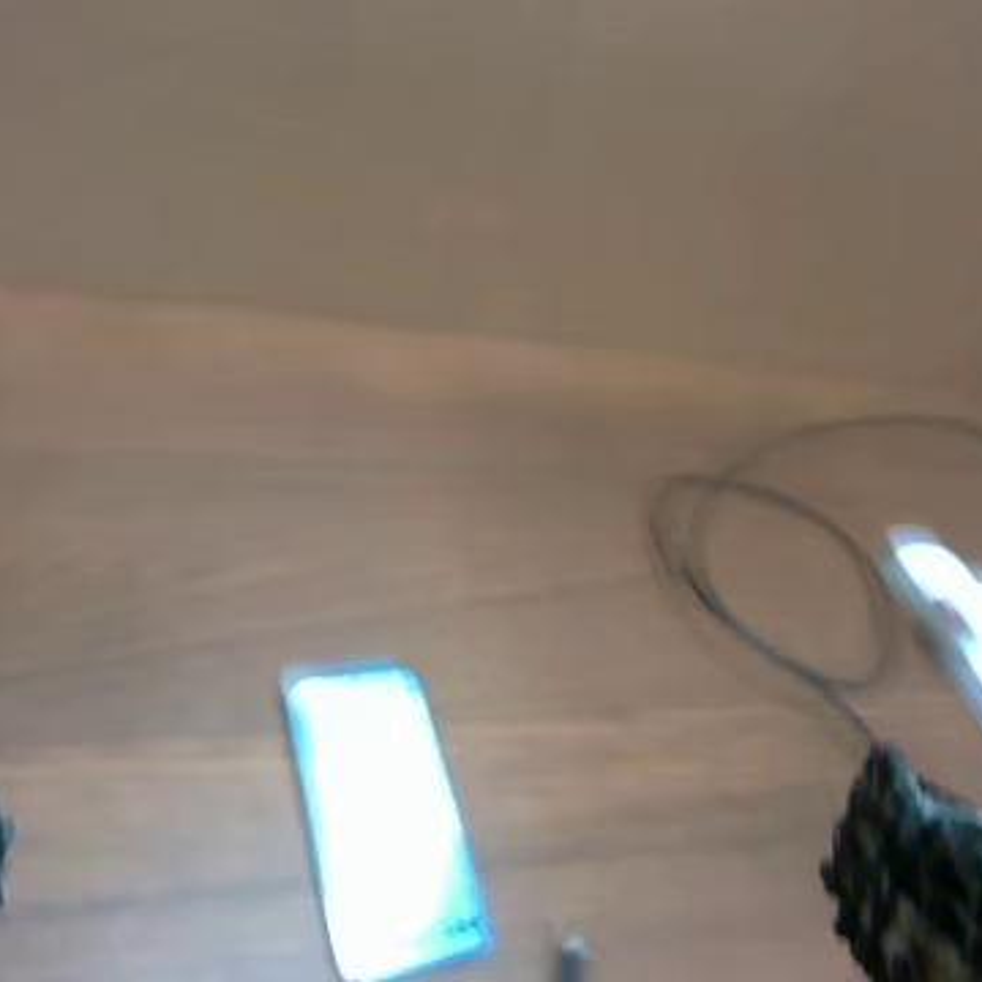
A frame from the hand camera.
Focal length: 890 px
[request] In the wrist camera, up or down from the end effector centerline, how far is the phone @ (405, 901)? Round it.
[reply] 30cm down.
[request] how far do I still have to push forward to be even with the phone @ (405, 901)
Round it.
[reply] 24cm.
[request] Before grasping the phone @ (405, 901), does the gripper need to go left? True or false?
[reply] True.
